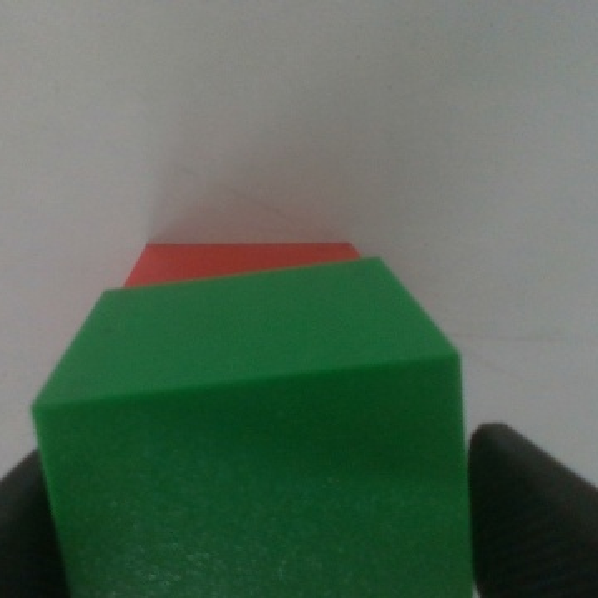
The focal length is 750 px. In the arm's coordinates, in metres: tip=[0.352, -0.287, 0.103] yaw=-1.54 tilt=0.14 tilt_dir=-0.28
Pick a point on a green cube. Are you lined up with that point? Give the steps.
Green cube: at (251, 434)
Spot straight below the gripper: (290, 483)
Error right in the picture: about -0.006 m
Error up in the picture: about 0.019 m
Picture right, in the arm's axes = (cos(yaw), sin(yaw)) = (cos(-1.54), sin(-1.54)) = (0.031, -1.000)
Picture up, in the arm's axes = (-sin(yaw), cos(yaw)) = (1.000, 0.031)
Move = error right * picture right + error up * picture up = -0.006 * (0.031, -1.000) + 0.019 * (1.000, 0.031) = (0.019, 0.007) m
Target = tip + move = (0.352, -0.287) + (0.019, 0.007) = (0.371, -0.280) m
Distance to move = sqrt(0.019^2 + 0.007^2) = 0.02025 m
Lined up (within 0.02 m)? 0.02025 >= 0.02, so no
